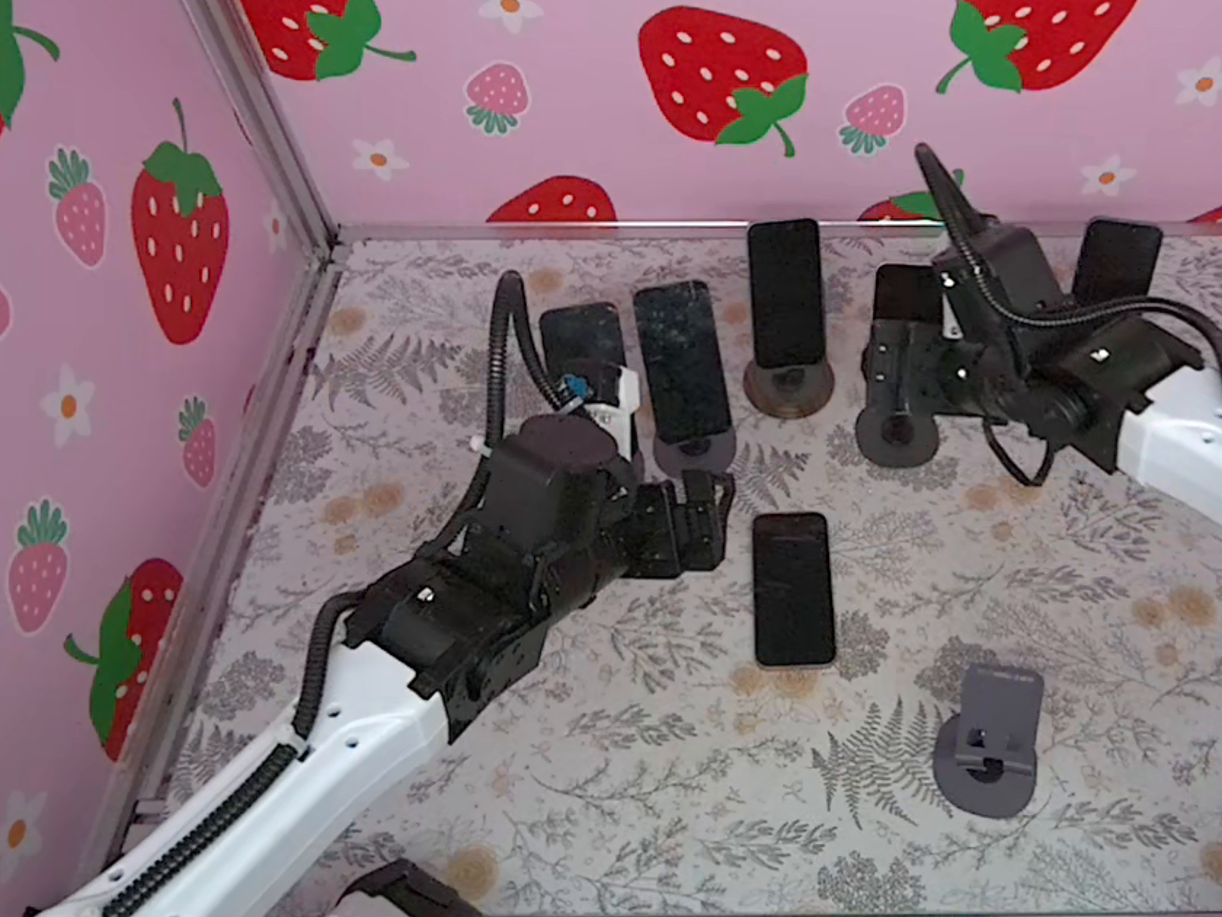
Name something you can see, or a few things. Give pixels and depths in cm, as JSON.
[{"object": "pink-edged black phone", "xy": [795, 601], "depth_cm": 93.6}, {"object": "tall black phone on wood", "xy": [787, 306], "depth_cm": 100.8}]
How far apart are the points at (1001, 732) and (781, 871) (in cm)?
19.7
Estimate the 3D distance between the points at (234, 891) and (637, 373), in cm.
57.3
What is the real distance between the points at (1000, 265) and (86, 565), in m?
0.746
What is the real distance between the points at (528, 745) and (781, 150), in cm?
66.5
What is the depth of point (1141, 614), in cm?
93.8
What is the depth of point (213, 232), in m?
1.056
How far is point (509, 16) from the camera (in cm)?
106.1
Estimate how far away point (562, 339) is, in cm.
93.5
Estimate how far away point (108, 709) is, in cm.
89.4
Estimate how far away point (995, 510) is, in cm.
100.5
